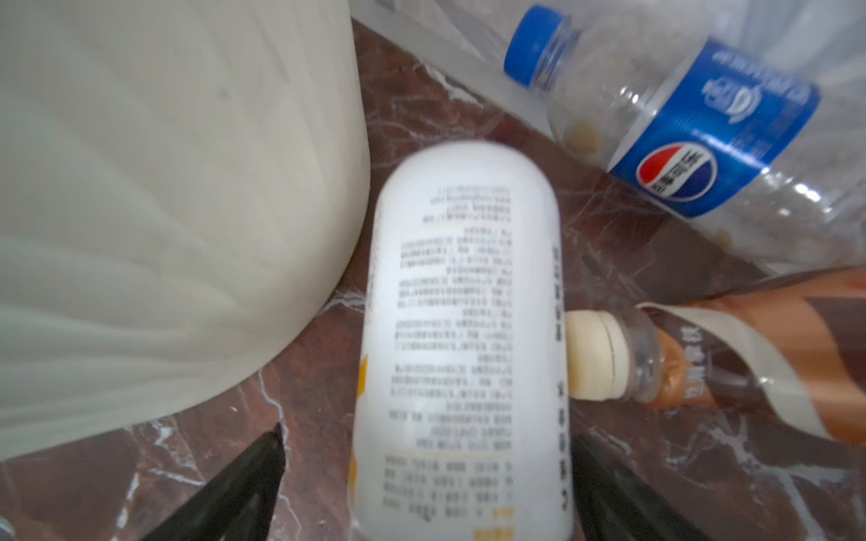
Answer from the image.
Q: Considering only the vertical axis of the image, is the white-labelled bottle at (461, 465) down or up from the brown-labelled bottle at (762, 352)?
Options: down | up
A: down
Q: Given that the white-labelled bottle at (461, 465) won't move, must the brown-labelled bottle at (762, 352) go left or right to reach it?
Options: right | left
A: left
